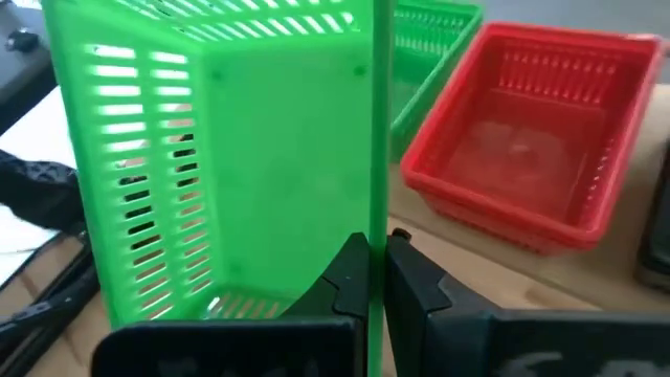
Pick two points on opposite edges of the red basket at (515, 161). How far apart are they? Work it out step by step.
Physical size ≈ 12.2 cm
Edge pixels: (442, 89), (628, 156)
Size in the image = √((628 - 442)² + (156 - 89)²) = 198 px
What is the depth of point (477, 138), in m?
0.305
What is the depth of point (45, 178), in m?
0.445
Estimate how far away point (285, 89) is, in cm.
17.9
